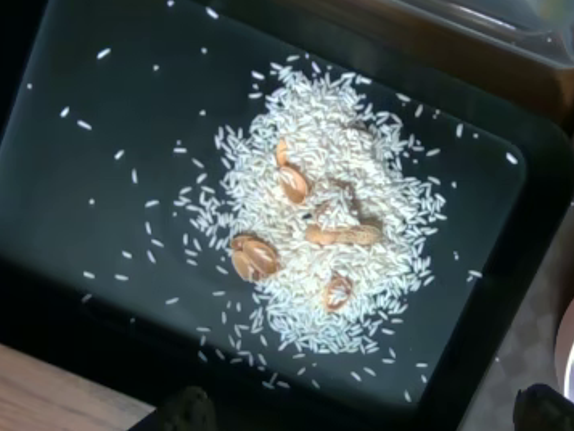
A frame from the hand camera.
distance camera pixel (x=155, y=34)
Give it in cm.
About 26.8cm.
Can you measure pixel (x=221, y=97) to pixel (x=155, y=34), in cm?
About 4.4cm.
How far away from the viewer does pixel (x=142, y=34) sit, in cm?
About 26.9cm.
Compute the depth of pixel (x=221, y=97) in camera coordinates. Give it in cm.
About 26.6cm.
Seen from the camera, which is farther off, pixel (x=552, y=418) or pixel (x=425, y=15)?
Pixel (x=425, y=15).
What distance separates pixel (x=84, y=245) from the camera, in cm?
About 28.6cm.
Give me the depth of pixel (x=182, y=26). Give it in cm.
About 26.5cm.
